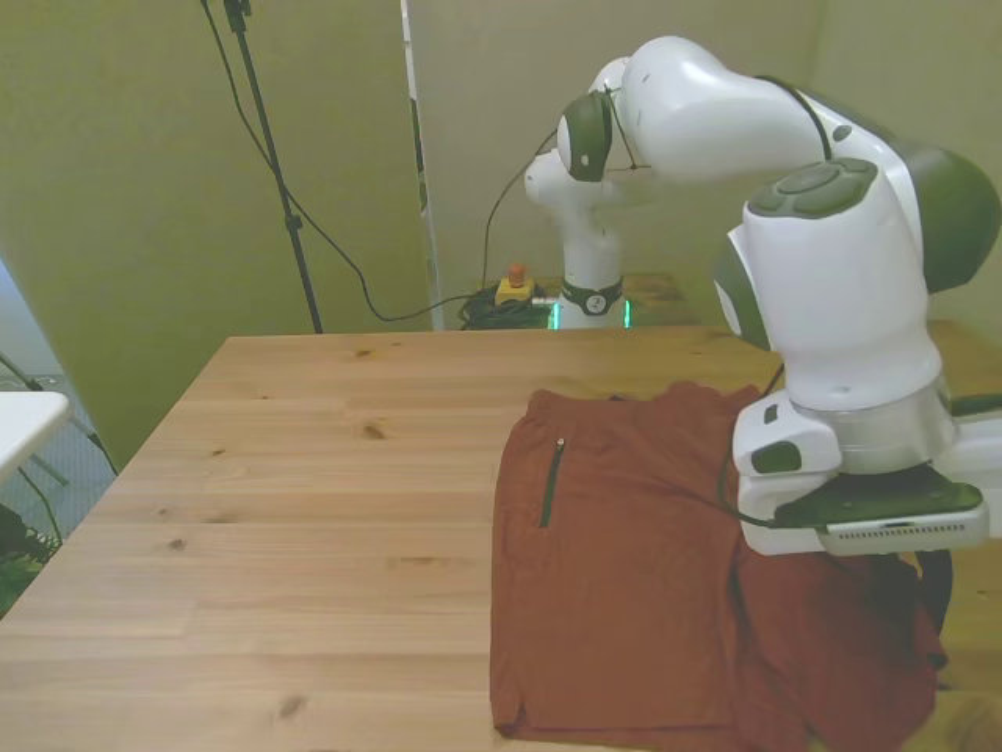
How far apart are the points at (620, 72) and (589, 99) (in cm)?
6.4
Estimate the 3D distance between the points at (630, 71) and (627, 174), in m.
0.14
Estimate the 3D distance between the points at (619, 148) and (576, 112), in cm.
6.5
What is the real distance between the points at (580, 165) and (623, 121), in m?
0.12
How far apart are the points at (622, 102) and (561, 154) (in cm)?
13.2
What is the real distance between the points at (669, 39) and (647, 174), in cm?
16.2
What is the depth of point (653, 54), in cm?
61.7
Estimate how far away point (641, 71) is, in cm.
61.3
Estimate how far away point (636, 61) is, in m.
0.63
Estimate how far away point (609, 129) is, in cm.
71.4
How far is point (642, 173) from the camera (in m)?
0.76
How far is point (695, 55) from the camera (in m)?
0.60
